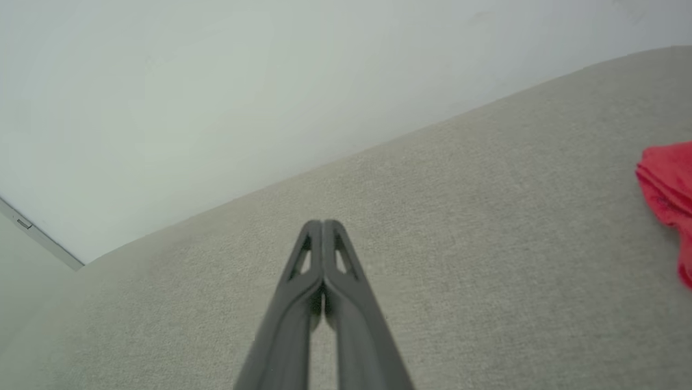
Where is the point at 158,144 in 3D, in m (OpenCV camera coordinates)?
(-0.409, -0.112, 0.701)

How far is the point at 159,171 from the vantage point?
2.431 ft

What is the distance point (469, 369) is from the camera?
0.653ft

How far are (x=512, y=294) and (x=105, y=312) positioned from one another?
1.596 feet

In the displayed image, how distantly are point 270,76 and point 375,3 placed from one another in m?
0.21

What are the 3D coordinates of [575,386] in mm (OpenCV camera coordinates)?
(120, 100, 175)

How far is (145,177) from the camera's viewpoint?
2.478ft

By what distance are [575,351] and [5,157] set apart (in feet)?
3.73

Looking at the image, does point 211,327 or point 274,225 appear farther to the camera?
point 274,225

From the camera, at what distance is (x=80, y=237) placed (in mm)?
894

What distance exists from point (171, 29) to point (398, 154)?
467 millimetres

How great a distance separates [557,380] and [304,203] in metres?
0.31

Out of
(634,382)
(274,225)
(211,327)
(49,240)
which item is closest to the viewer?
(634,382)

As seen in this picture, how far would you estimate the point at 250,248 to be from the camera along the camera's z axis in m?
0.39

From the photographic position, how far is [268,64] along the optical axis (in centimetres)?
59.9

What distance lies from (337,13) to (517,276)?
19.35 inches

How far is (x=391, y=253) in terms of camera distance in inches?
11.32

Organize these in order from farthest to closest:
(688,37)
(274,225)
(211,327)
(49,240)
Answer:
(49,240), (688,37), (274,225), (211,327)

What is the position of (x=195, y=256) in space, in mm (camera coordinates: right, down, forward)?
(-203, 82, 434)

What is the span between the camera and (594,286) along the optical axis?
0.21 m

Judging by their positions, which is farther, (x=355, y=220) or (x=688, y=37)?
(x=688, y=37)

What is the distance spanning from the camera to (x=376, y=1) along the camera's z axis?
540mm
